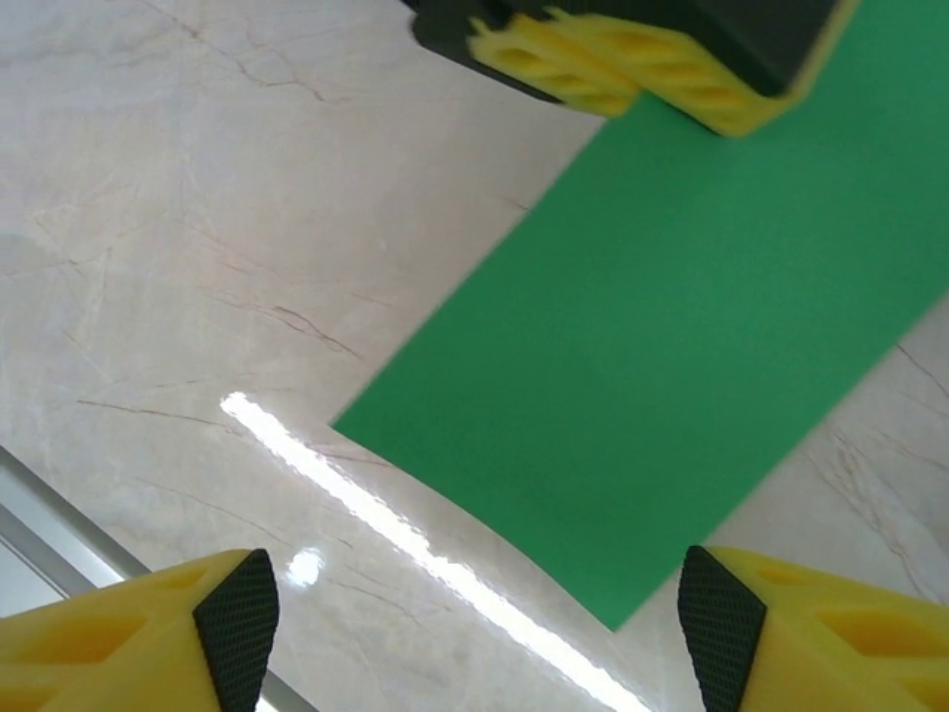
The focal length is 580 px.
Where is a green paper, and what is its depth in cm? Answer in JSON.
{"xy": [700, 288], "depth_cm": 15.6}
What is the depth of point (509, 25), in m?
0.09
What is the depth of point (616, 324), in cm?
16.0
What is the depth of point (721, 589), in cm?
7.8
